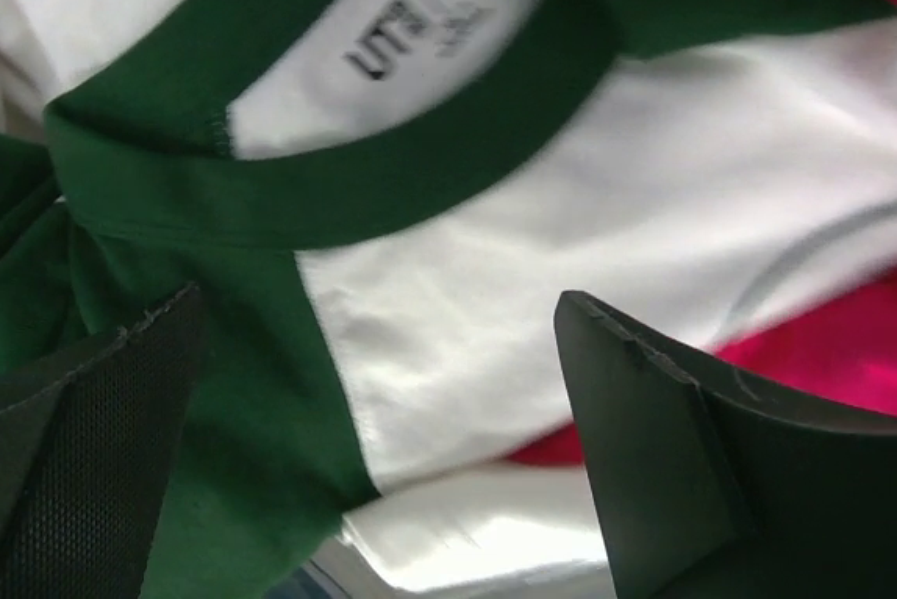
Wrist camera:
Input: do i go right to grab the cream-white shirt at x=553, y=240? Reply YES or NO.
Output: YES
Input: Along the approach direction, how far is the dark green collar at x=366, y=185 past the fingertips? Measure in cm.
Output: 2.7 centimetres or so.
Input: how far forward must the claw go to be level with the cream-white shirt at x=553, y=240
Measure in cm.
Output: 2.0 centimetres forward.
